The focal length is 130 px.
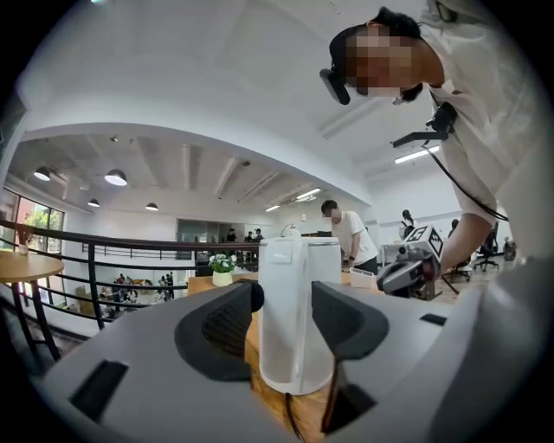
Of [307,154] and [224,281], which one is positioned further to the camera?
[307,154]

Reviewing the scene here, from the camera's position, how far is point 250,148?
5.256ft

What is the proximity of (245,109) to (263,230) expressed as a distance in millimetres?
5685

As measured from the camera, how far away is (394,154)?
3127 mm

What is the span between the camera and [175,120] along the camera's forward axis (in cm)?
104.5

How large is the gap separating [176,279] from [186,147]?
18.020ft

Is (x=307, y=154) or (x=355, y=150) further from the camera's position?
(x=355, y=150)

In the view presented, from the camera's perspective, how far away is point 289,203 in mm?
6399

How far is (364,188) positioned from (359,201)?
88.1 centimetres

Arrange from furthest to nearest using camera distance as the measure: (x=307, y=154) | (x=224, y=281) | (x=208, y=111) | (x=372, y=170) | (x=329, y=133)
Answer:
(x=372, y=170), (x=329, y=133), (x=307, y=154), (x=208, y=111), (x=224, y=281)

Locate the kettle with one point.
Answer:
(299,259)

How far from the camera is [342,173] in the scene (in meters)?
3.15

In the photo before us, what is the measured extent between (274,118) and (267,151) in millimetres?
905

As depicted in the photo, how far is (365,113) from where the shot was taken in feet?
6.54

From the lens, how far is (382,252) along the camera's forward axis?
3.86m

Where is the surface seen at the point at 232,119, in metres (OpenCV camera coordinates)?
(-0.662, -1.422, 1.519)

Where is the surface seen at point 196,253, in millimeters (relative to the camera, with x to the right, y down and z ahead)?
(-3568, 1445, 4962)

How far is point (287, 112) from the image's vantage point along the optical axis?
7.343 feet
